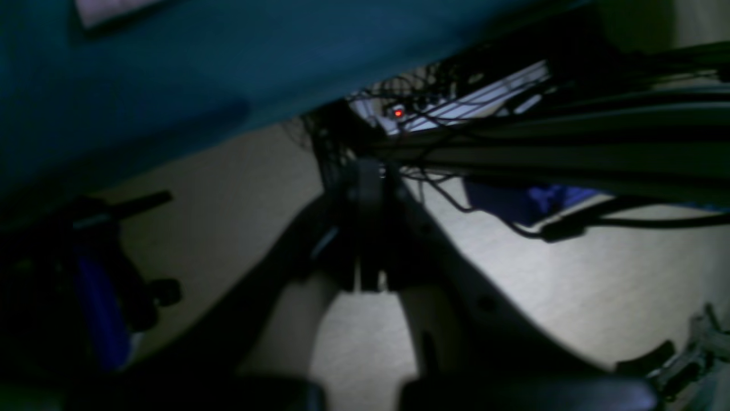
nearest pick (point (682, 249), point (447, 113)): point (447, 113)
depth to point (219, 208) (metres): 0.931
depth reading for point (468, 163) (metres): 0.408
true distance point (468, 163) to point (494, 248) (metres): 0.797
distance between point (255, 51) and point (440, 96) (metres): 0.972
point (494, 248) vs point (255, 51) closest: point (255, 51)
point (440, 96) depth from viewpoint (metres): 1.041
